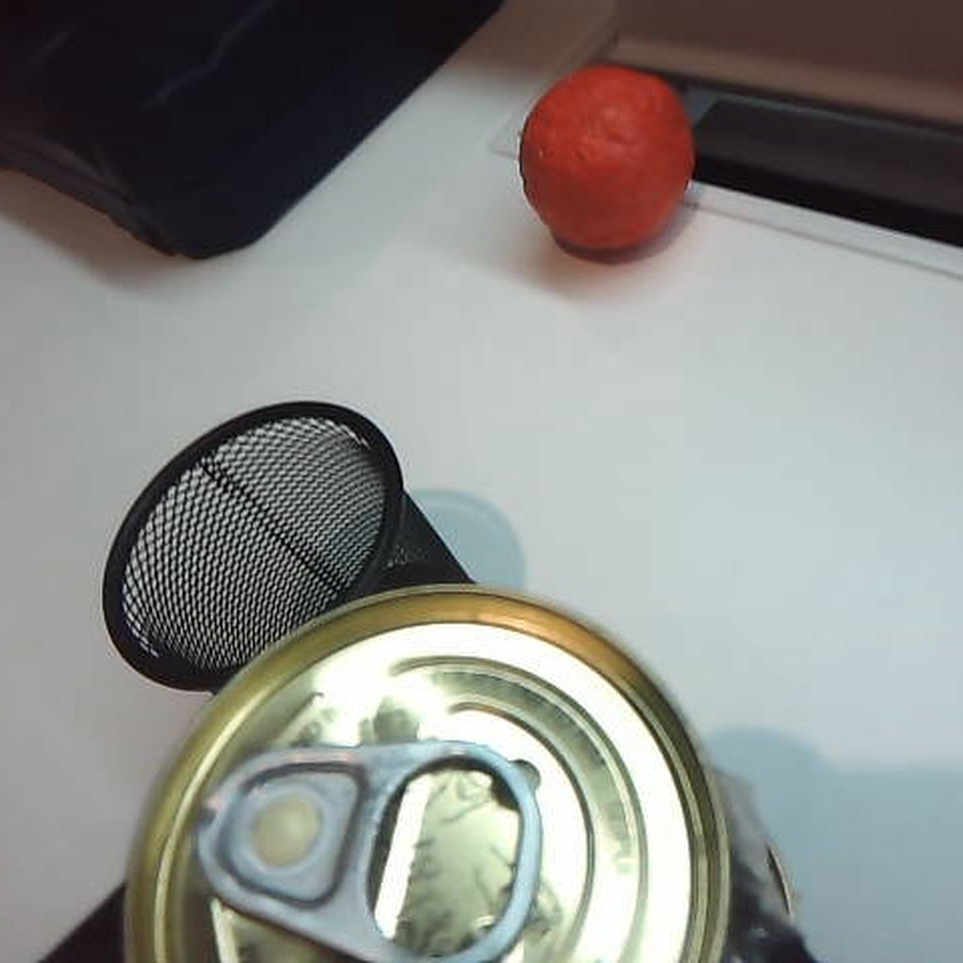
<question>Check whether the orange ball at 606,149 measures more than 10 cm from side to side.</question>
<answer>no</answer>
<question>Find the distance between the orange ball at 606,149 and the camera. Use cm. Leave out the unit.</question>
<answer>36</answer>
